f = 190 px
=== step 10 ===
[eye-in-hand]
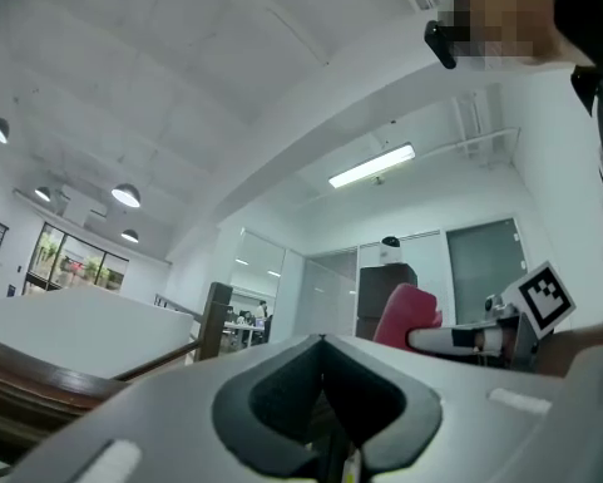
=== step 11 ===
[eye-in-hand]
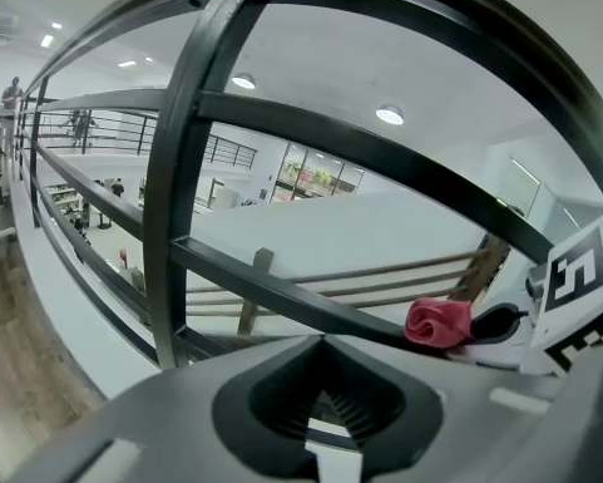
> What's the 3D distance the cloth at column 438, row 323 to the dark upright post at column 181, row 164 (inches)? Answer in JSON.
{"value_in": 12.1}
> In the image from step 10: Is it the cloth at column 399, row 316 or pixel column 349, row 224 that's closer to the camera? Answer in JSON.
{"value": "cloth at column 399, row 316"}
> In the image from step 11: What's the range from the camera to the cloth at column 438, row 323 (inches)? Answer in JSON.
{"value_in": 5.9}
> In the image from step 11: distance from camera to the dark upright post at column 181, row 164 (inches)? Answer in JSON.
{"value_in": 7.0}
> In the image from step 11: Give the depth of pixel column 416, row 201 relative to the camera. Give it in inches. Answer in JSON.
{"value_in": 49.9}
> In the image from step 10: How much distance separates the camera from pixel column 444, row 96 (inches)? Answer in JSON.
{"value_in": 22.8}
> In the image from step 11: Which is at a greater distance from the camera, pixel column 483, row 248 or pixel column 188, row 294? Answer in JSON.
{"value": "pixel column 188, row 294"}
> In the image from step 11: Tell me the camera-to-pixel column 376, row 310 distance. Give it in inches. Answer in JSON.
{"value_in": 59.6}
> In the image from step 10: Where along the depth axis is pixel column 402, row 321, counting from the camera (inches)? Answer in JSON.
{"value_in": 6.9}
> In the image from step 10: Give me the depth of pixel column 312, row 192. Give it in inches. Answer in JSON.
{"value_in": 134.2}
